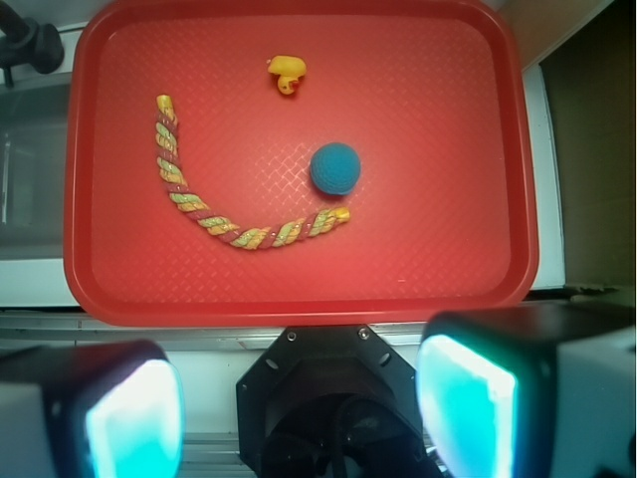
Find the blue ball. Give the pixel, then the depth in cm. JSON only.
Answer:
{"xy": [334, 167], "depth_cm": 25.5}

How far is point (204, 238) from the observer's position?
0.279 m

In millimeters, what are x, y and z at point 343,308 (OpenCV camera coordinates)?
(34, 53, 272)

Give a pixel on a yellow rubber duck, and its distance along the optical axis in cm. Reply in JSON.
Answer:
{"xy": [287, 74], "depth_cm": 27.0}

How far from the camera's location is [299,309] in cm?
27.1

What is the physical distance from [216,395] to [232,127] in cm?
23.2

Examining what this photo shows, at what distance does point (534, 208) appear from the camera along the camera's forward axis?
272 millimetres

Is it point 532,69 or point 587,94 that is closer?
point 587,94

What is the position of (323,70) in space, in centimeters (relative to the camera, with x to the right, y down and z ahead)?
(1.9, -15.6, 29.1)

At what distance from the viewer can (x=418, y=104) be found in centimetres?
29.1

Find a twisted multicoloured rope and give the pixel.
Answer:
(187,202)

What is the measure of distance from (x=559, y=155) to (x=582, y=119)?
0.041 m

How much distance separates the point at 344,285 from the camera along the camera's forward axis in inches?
11.01

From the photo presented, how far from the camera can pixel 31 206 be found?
284mm

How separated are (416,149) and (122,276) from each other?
0.913 feet

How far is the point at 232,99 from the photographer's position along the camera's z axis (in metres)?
0.288

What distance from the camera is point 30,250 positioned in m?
0.282

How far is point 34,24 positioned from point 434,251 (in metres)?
0.414

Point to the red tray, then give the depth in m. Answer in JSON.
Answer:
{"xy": [438, 249], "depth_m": 0.283}
